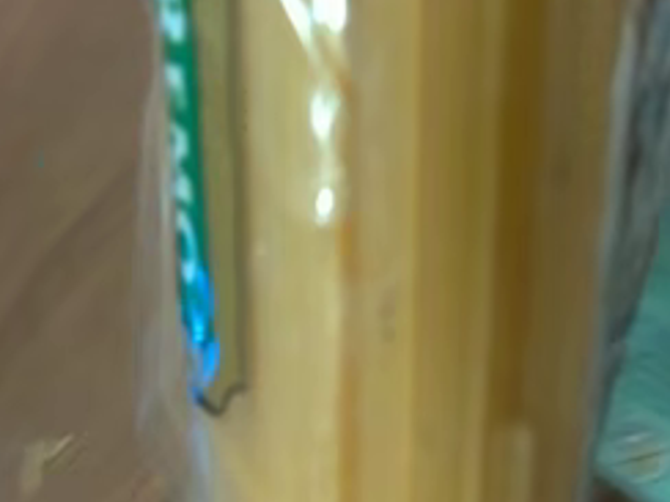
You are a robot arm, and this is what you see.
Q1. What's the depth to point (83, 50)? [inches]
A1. 13.2

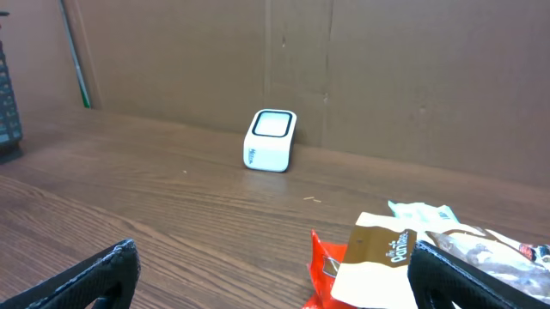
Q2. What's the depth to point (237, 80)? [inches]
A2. 26.9

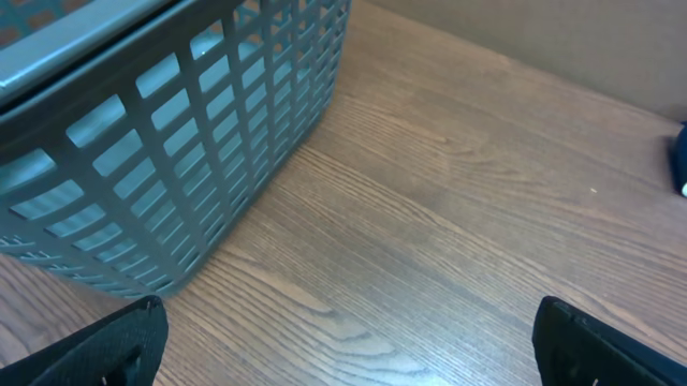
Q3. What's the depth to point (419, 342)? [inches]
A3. 13.2

